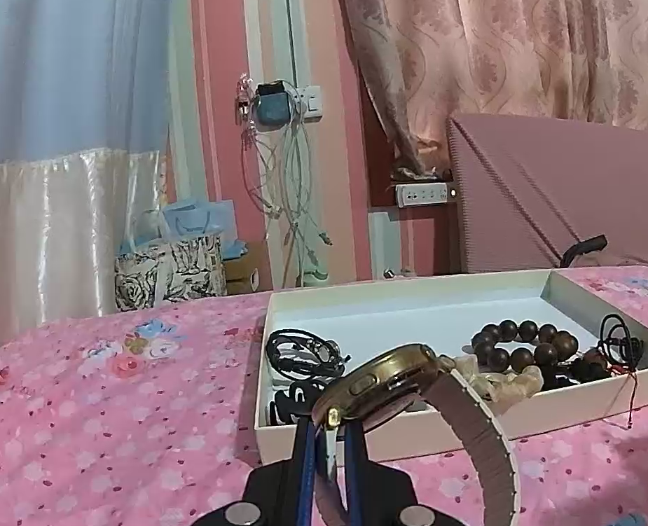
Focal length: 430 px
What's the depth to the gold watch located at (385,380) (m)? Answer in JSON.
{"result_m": 0.120}
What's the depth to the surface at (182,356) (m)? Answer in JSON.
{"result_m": 0.386}
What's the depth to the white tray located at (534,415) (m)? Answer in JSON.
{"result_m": 0.232}
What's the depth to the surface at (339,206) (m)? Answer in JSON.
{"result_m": 1.191}
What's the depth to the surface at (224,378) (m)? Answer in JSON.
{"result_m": 0.348}
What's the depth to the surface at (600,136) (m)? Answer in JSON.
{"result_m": 1.128}
